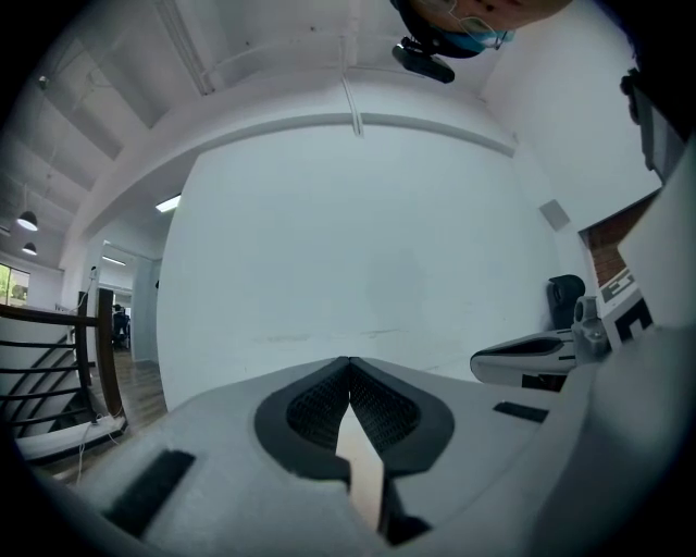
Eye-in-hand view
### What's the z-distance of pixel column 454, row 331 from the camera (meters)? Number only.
0.526

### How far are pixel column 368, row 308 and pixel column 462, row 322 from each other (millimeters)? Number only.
369

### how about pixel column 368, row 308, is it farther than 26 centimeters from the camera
Yes.

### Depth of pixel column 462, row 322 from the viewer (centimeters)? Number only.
53.3

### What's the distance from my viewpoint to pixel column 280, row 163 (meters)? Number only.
0.657

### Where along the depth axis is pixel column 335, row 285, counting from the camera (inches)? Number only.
21.7

